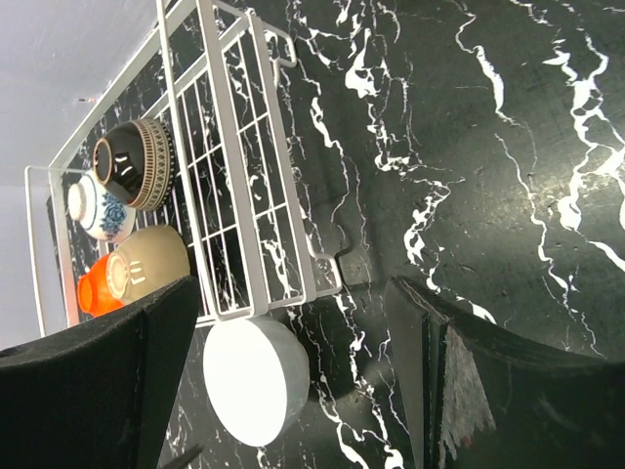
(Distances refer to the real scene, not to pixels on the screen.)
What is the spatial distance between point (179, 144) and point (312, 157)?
0.143 meters

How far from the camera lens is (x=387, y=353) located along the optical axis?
12.70 inches

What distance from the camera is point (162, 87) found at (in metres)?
0.545

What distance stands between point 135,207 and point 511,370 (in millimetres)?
467

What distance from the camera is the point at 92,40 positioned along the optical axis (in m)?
0.562

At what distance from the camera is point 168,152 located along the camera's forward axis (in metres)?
0.432

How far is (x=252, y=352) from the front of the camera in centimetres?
34.1

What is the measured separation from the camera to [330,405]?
365 mm

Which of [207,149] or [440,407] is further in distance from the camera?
[207,149]

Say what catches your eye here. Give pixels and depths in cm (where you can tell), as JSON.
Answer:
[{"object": "white bowl", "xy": [256, 381], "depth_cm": 34.6}, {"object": "rack", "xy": [248, 196]}]

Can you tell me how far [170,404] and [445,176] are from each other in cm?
24.0

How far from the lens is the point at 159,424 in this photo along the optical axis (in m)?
0.106

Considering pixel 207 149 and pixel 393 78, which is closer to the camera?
pixel 393 78

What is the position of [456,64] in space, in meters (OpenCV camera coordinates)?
(0.103, -0.125, 0.275)

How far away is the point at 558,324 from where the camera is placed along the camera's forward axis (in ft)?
0.790

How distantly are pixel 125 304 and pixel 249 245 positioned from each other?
228 millimetres

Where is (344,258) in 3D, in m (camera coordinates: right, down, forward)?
(0.028, 0.018, 0.347)

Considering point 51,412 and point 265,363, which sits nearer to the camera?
point 51,412
